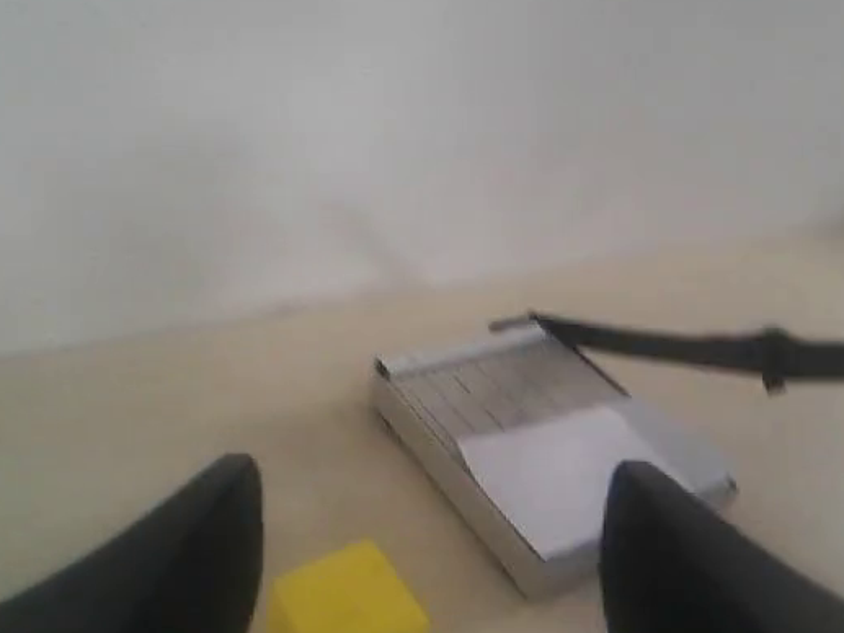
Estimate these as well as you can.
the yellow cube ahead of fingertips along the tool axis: 9 inches
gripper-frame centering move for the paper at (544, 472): right 3 inches, then down 8 inches
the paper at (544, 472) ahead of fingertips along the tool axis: 15 inches
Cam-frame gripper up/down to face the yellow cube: down
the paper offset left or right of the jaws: right 3 inches
